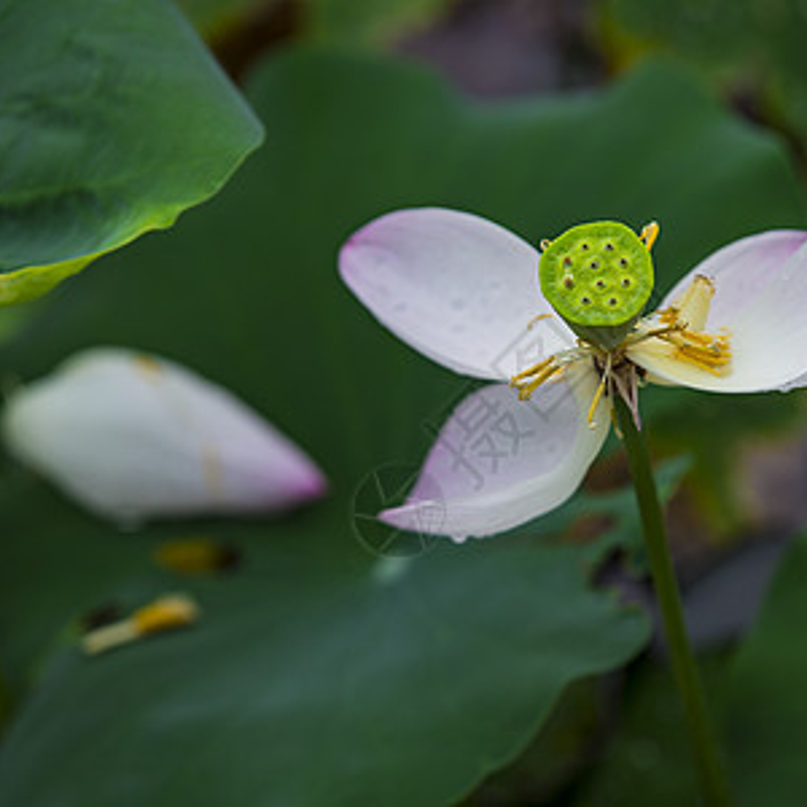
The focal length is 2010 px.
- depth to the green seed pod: 49 centimetres
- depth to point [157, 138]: 58 centimetres
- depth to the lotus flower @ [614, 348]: 50 centimetres
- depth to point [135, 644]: 73 centimetres
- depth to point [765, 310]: 51 centimetres
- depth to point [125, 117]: 59 centimetres
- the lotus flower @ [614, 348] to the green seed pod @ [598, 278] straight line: 2 centimetres
